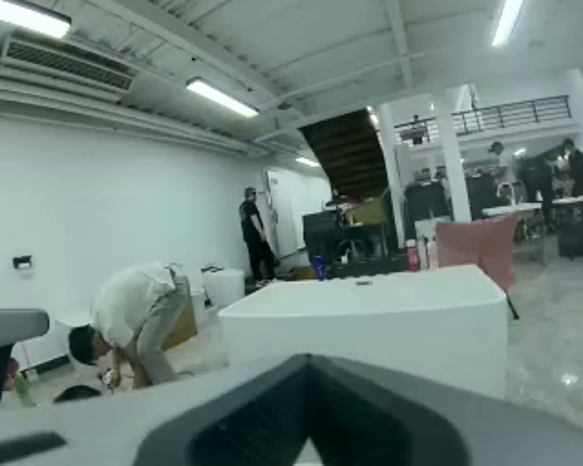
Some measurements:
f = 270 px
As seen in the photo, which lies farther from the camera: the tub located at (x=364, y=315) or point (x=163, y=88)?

point (x=163, y=88)

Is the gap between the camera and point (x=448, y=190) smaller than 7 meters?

yes

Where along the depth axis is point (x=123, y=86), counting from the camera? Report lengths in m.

2.27 meters

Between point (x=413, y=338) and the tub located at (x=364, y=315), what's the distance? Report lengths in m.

0.23 meters

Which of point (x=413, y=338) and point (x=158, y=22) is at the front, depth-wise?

point (x=413, y=338)

